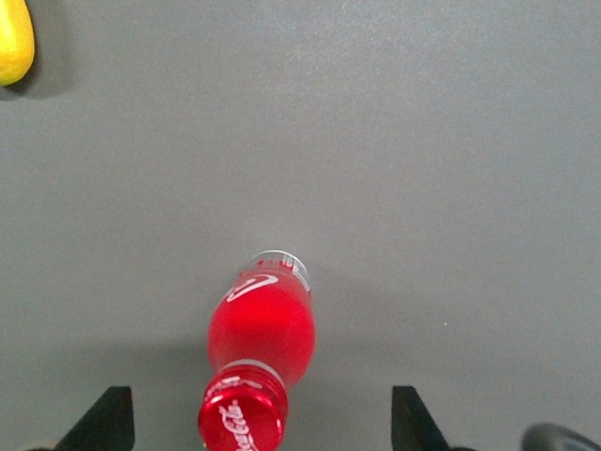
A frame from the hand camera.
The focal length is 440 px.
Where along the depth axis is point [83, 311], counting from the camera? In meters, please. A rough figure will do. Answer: 0.31
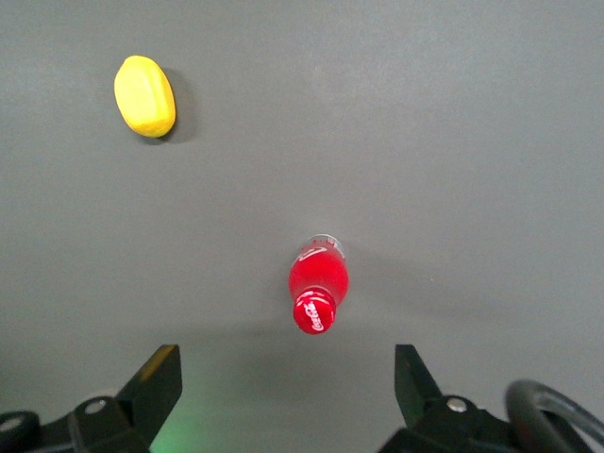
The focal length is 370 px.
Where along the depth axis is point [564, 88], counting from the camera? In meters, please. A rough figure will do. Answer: 0.38
